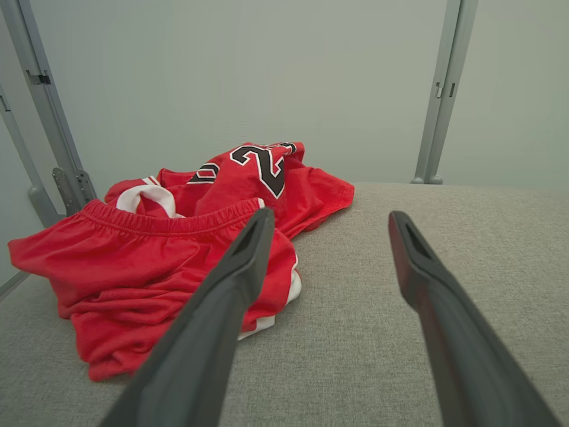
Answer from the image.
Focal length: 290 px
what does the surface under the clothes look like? It's a grey-beige surface with a fine speckled, fabric-like texture.
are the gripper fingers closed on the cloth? No, they're open and empty.
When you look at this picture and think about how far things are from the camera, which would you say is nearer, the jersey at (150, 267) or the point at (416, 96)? the jersey at (150, 267)
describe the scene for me Crumpled red sportswear with black and white details lies on the left side of a speckled grey surface. Two dark gripper fingers reach in from the bottom, and the right side of the surface is clear. Pale panels with metal framing stand behind it.
